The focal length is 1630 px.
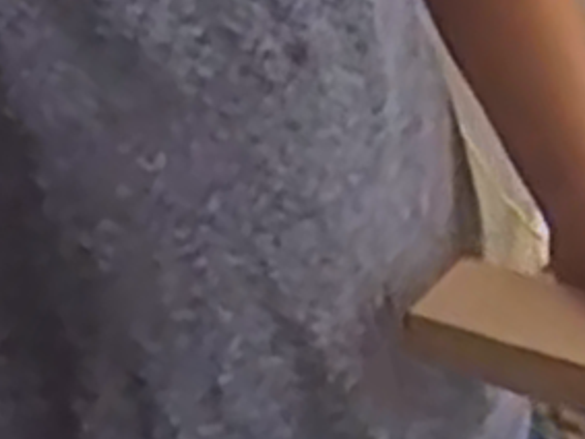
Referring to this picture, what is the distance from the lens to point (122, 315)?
0.728m

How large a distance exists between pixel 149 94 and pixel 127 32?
2.9cm

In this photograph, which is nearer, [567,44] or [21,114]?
[21,114]

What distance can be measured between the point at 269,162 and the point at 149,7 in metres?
0.089

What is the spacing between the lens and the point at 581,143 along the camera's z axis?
82.6 cm

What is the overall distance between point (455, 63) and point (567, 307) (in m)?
0.186

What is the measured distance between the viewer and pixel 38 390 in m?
0.769

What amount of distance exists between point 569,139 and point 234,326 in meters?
0.212

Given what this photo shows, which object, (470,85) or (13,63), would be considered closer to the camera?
(13,63)

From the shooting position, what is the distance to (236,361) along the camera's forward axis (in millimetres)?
747

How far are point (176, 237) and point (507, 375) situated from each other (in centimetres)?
15.8

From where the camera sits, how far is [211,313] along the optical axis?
0.739m

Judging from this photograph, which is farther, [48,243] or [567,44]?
[567,44]

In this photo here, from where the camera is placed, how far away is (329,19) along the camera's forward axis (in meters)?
0.743

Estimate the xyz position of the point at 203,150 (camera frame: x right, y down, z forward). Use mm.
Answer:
(-40, -31, 725)

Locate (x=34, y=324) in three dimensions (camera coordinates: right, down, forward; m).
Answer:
(-0.119, 0.048, 0.752)

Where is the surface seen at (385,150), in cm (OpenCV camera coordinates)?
(4.4, -3.3, 76.8)

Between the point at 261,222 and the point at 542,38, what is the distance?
0.683 ft

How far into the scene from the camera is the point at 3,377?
2.542 feet

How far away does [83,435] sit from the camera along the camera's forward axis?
0.770 meters

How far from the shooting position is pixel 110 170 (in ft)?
2.334
